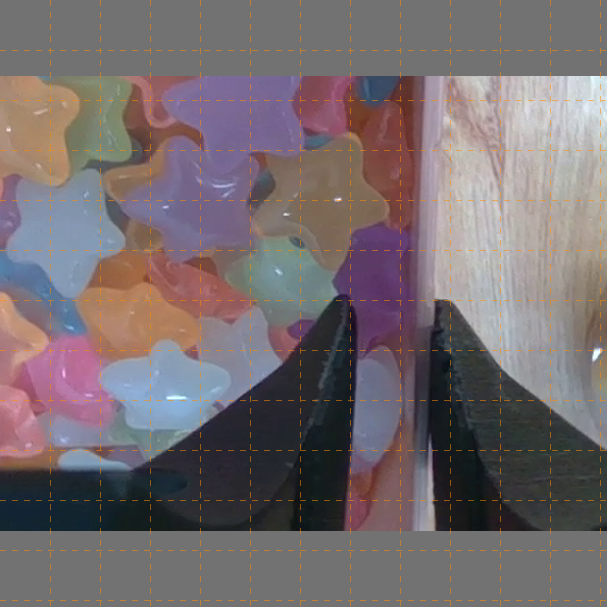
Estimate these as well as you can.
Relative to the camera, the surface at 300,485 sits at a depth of 8 centimetres.
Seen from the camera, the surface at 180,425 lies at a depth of 16 centimetres.
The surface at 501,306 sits 18 centimetres from the camera.
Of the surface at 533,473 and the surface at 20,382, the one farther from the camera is the surface at 20,382.
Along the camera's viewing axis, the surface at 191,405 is 16 centimetres out.
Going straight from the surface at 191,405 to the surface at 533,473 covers 9 centimetres.
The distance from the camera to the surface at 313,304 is 15 centimetres.
